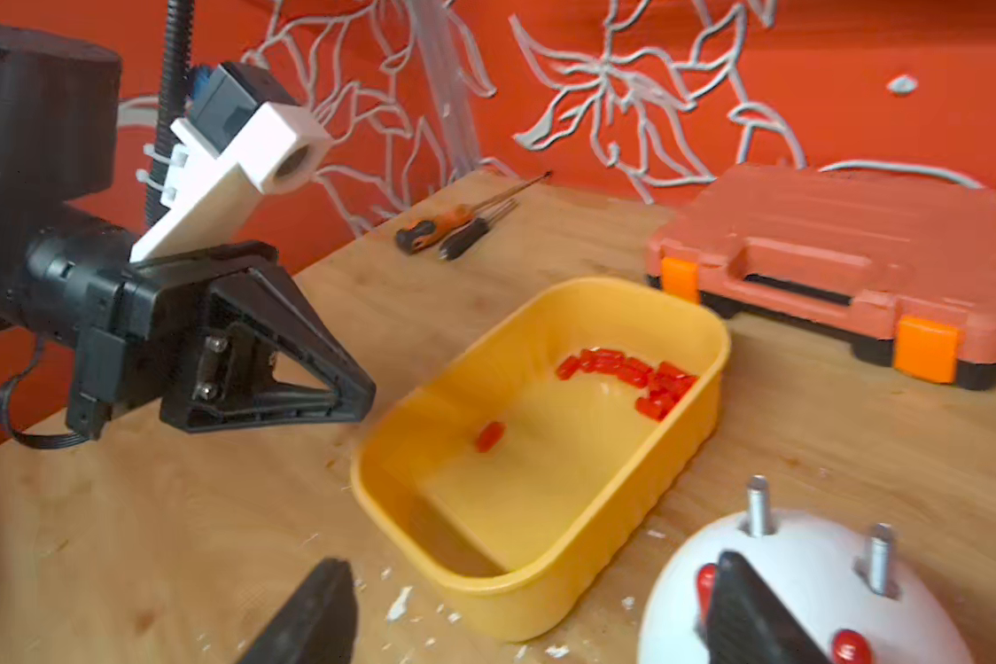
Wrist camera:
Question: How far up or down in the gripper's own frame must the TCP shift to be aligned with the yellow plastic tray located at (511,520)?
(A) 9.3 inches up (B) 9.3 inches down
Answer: (B) 9.3 inches down

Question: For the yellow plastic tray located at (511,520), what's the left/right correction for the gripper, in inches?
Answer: 0.6 inches to the left

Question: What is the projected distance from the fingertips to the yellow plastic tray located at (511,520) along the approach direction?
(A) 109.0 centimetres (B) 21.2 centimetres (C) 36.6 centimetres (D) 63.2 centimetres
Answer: (B) 21.2 centimetres

